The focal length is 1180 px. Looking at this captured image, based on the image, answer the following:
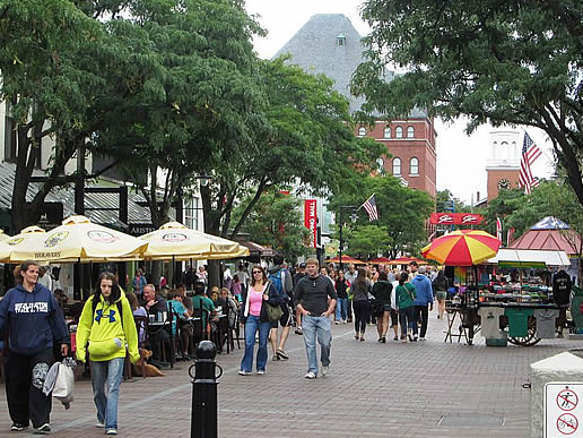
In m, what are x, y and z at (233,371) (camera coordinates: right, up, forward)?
(-0.96, -2.52, 19.50)

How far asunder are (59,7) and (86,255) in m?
4.01

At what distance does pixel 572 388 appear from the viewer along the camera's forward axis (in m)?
7.82

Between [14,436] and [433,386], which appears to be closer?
[14,436]

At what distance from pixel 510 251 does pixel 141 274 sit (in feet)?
42.5

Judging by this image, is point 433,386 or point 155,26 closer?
point 433,386

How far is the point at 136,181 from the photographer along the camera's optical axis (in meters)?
32.1

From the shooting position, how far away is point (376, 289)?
28.6m

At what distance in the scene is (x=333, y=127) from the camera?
44809mm

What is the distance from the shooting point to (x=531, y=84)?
21.3m

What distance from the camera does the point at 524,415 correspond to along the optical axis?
13.7m

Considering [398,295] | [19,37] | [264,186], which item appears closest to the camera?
[19,37]

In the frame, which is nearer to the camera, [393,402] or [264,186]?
[393,402]

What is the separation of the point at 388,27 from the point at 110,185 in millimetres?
27488

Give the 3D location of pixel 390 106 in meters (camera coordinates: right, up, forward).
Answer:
(2.17, 2.46, 25.89)

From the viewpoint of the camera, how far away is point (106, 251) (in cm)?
1898

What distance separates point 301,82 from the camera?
43.7 metres

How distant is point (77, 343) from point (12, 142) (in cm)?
2535

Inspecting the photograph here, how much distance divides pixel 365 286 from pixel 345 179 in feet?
51.7

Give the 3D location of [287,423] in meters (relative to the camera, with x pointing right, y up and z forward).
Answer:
(-0.04, -2.22, 12.82)

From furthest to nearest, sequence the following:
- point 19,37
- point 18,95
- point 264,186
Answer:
point 264,186
point 18,95
point 19,37

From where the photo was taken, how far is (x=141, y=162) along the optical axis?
2846 centimetres

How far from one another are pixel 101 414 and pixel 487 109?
14709 mm
